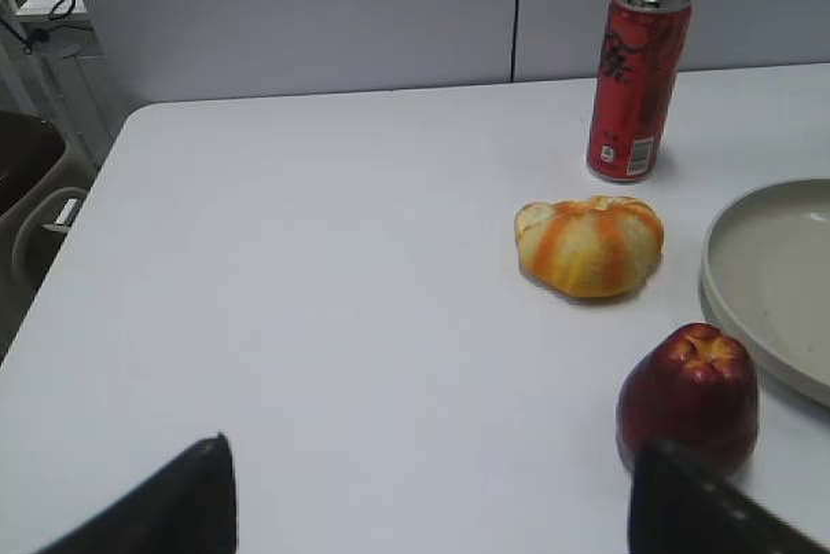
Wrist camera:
1. Measure the gap from the fingertips to the apple located at (691, 392). Use centimeters. No need to be exact.
26 cm
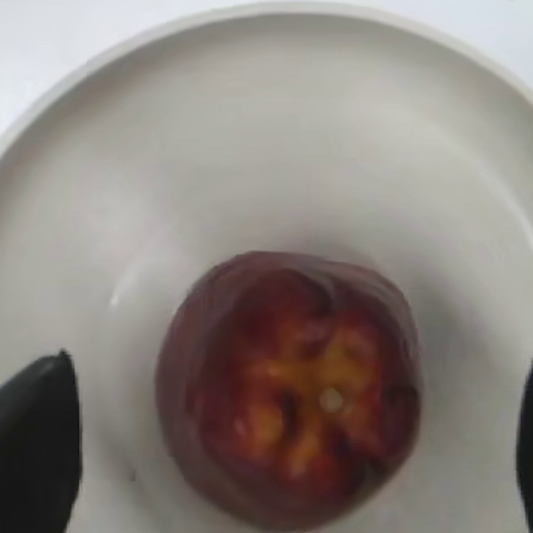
2. Measure the gap from the fingertips to the plate located at (282, 101). Use centimeters. No need to be exact.
16 cm
